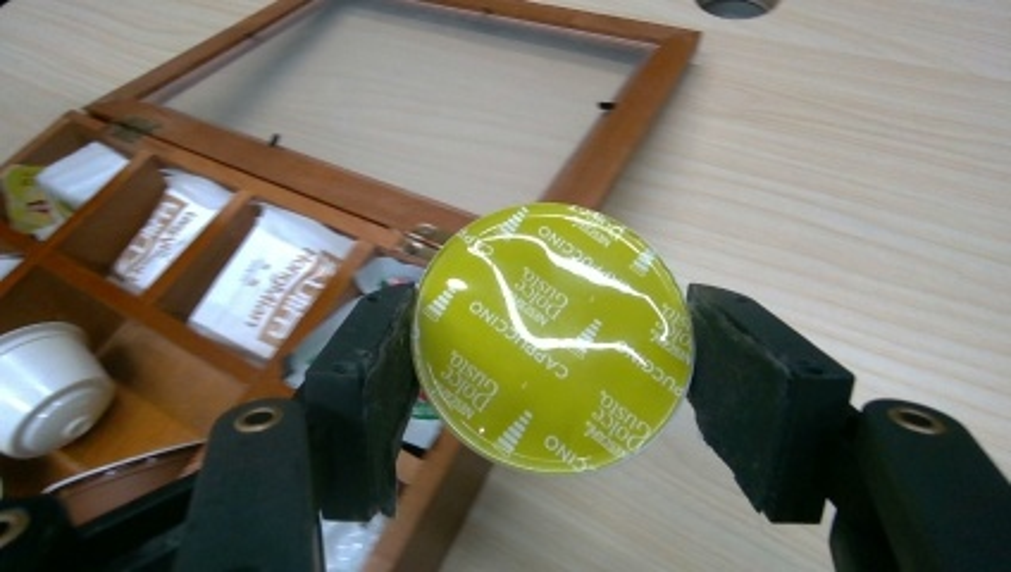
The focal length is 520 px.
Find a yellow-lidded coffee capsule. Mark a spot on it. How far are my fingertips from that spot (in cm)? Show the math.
Where the fingertips would meet: at (545, 315), depth: about 11.2 cm
Yellow-lidded coffee capsule: at (551, 349), depth: about 8.4 cm
Ahead = object depth - fingertip depth = 8.4 - 11.2 = -2.8 cm
Right of the fingertips: about -0.1 cm
Down from the fingertips: about 0.4 cm
Total distance = sqrt(ahead^2 + right^2 + down^2) = sqrt((-2.8)^2 + (-0.1)^2 + 0.4^2) = 2.8 cm
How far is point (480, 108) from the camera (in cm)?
28.9
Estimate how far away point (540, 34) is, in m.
0.309
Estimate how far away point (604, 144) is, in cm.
21.6
